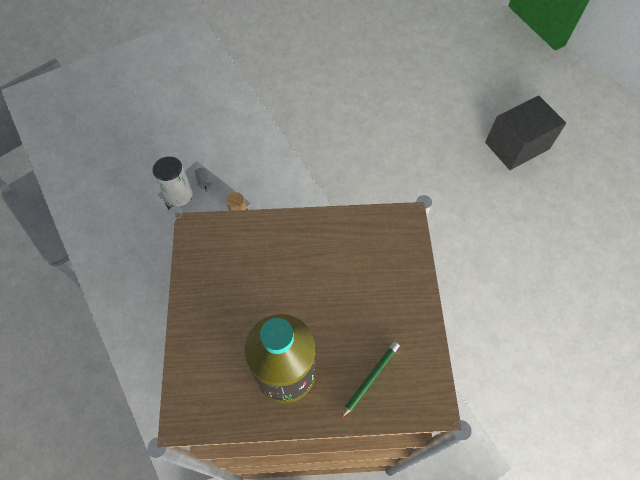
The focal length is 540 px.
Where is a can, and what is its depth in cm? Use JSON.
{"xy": [172, 181], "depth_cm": 119.5}
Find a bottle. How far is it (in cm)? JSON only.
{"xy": [281, 357], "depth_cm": 49.8}
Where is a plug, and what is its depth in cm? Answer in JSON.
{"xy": [202, 178], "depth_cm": 129.8}
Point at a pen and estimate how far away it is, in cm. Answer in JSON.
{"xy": [370, 378], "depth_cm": 61.0}
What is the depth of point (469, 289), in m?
2.33
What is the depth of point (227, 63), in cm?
173.3
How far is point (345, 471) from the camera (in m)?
1.18
